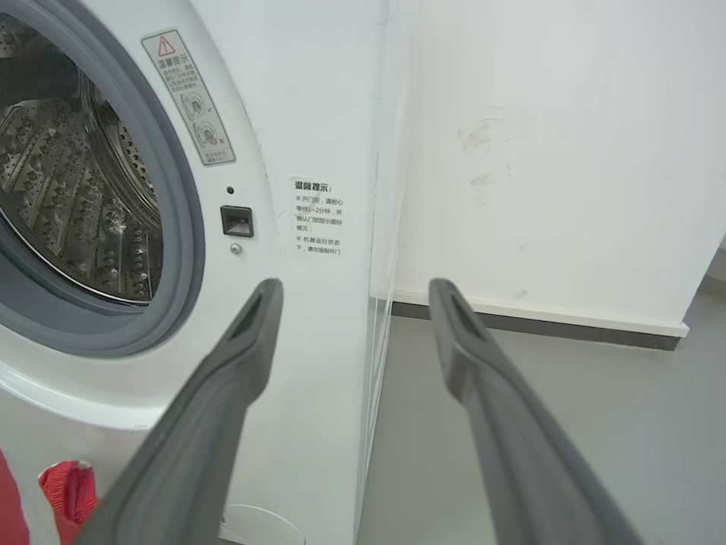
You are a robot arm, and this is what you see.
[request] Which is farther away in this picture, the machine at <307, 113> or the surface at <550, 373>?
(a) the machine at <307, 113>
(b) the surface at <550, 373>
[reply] (b)
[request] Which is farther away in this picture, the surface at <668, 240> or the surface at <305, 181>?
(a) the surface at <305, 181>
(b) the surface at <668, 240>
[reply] (b)
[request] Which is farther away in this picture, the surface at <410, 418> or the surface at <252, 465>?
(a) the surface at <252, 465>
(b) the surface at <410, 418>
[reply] (b)
